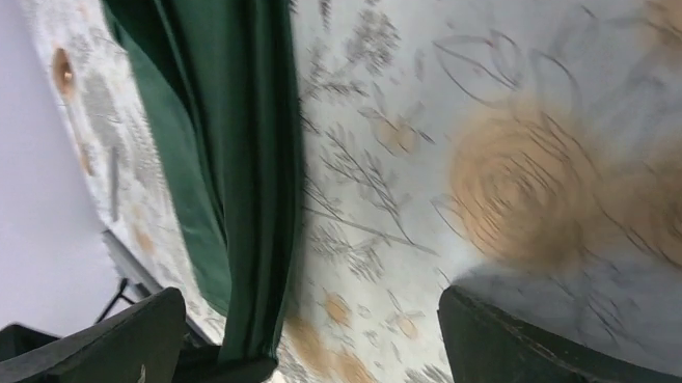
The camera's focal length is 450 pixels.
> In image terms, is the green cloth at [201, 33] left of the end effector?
yes
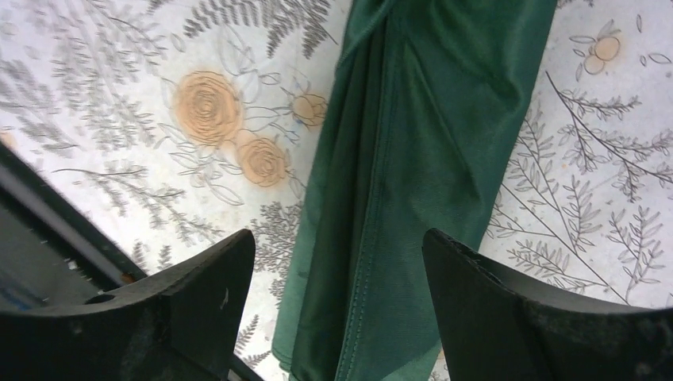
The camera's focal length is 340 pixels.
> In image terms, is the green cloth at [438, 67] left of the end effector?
no
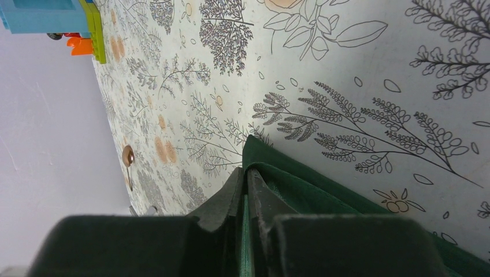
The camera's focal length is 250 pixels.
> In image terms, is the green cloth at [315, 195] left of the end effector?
no
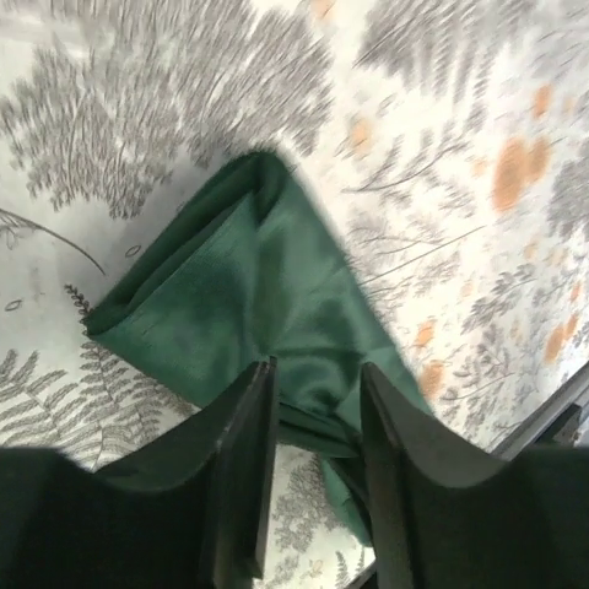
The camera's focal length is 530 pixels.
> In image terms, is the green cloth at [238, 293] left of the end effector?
yes
